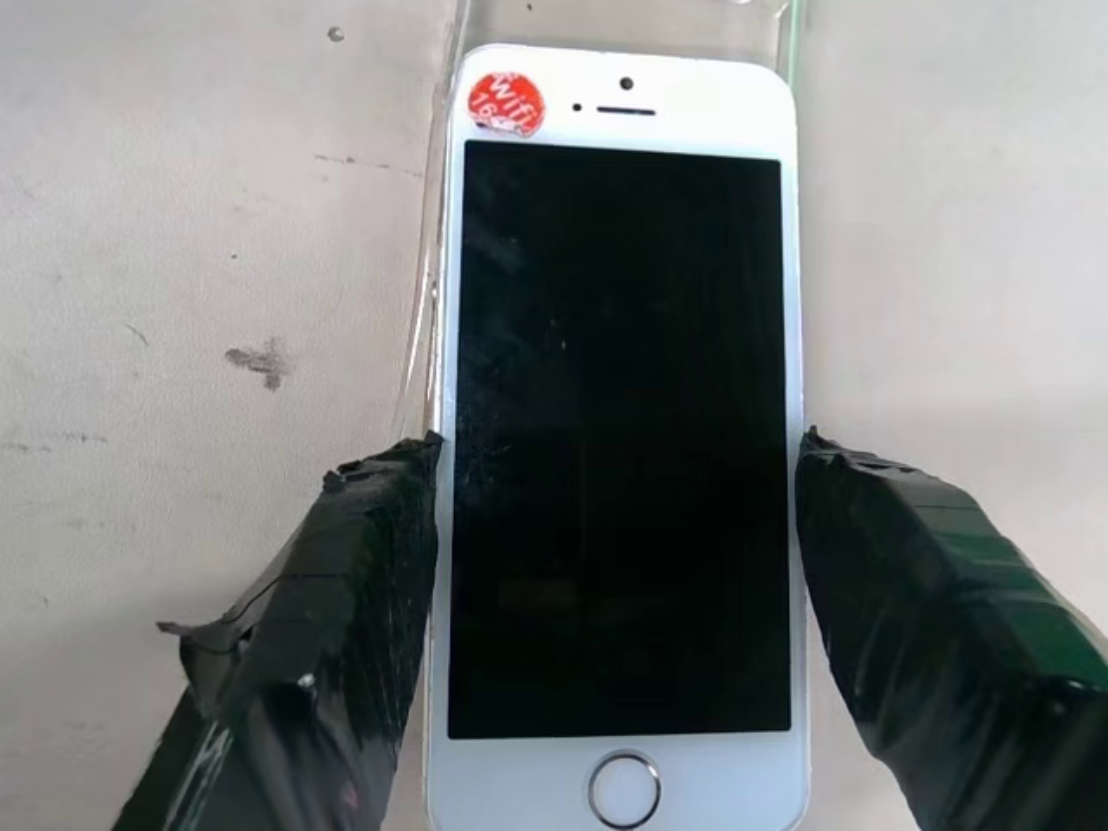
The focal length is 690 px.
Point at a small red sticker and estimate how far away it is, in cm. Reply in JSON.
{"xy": [499, 103], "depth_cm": 10.0}
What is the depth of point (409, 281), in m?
0.104
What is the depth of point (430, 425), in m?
0.096
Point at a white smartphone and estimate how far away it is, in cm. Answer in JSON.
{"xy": [622, 450], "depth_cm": 9.6}
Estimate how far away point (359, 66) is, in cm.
10.6
